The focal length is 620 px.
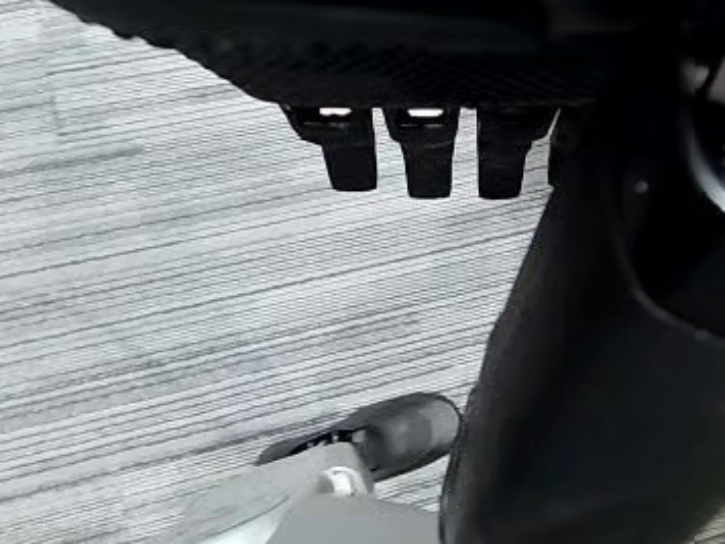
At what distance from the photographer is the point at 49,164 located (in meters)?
0.678

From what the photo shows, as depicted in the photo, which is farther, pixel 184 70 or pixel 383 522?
pixel 184 70

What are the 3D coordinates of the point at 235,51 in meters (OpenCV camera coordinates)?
(-0.013, -0.024, 0.070)

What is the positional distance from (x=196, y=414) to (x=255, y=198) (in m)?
0.221

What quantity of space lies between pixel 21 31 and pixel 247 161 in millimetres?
269

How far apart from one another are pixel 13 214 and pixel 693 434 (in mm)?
718

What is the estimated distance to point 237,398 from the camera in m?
0.625

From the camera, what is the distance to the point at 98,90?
0.692 metres

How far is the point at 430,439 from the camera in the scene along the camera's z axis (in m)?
0.565

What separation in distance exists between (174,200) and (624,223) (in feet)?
2.135

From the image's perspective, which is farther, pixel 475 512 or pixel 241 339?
pixel 241 339

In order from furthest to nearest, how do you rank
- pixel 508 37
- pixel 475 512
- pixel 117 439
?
1. pixel 117 439
2. pixel 475 512
3. pixel 508 37

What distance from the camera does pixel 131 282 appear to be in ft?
2.139

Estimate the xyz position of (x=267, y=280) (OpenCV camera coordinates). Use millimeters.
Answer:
(-91, 9, 645)

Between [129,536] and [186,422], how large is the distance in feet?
0.369

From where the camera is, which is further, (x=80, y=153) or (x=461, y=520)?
(x=80, y=153)

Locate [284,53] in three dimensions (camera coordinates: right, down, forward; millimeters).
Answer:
(-8, -24, 69)

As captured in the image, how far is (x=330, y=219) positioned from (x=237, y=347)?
0.519 ft

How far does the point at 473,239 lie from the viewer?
644 millimetres

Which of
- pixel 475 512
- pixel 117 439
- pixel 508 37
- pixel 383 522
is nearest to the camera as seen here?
pixel 508 37

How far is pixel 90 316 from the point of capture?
0.648 meters

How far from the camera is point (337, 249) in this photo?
0.647 meters

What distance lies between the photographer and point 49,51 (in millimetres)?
703
